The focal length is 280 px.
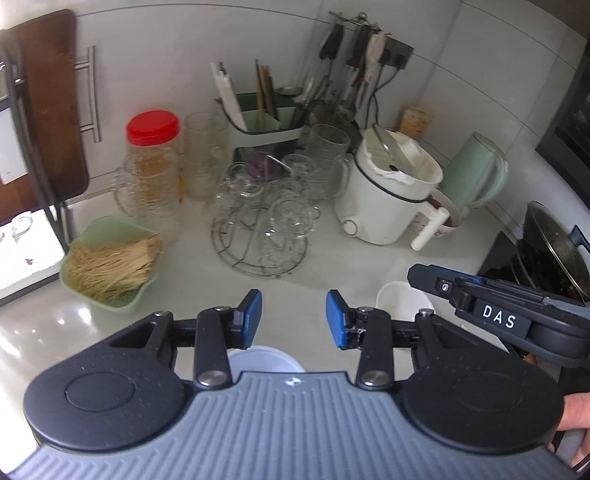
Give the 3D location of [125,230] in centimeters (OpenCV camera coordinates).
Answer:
(-25.3, -0.3, 36.2)

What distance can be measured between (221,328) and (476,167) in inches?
30.96

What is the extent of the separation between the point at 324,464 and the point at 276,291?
40.2cm

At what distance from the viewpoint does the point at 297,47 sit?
0.496 meters

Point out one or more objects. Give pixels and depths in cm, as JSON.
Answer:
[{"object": "pale blue bowl", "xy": [265, 356], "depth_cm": 31.4}]

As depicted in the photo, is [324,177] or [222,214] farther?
[324,177]

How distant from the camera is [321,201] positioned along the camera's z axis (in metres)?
0.611

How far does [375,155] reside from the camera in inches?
18.08

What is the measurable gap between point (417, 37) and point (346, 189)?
2.062ft

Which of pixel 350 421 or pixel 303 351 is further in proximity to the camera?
pixel 303 351

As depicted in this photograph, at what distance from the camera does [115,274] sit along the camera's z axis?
30.3cm

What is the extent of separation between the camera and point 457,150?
901 millimetres

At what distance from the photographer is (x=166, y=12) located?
0.296 metres

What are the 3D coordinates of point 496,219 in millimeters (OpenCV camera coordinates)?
(751, -48, 832)

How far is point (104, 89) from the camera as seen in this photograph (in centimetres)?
31.8

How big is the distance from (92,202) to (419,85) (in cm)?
108.9

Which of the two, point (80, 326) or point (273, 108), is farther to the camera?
point (273, 108)

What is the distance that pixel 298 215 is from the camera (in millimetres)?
364
